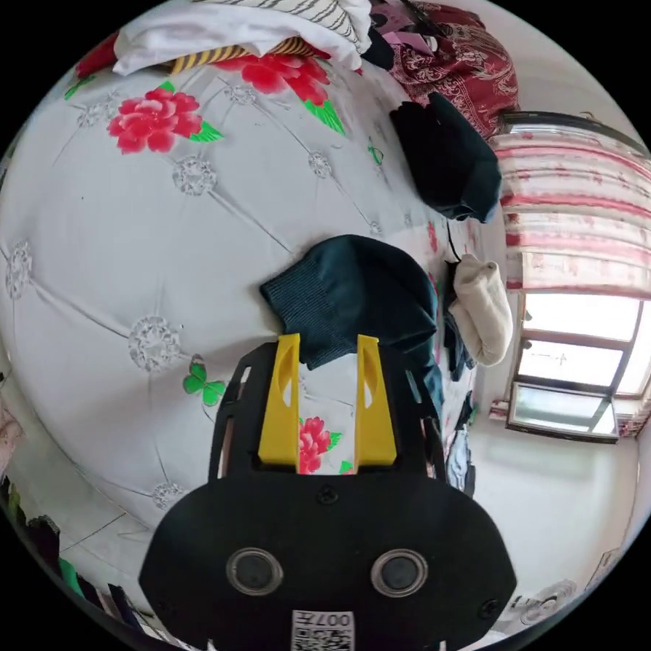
**Question:** What's the z-distance of pixel <270, 157> from the camera in inches?
**Answer:** 6 inches

**Question:** Tell me how far into the scene pixel <178, 208> sits, measured from the camera. Give it in inches.
**Answer:** 4 inches

**Question:** Out of pixel <335, 151> and pixel <153, 266>, which is closer in?
**Answer:** Pixel <153, 266>

**Question:** Check whether pixel <479, 288> lies at a greater depth than pixel <305, 305>. True or false?
**Answer:** True

**Question:** What's the distance from my viewpoint to pixel <325, 390> in inches?
**Answer:** 9 inches

**Question:** How much distance lies between pixel <305, 305> and pixel <153, 266>, point to point in inches?
**Answer:** 5 inches

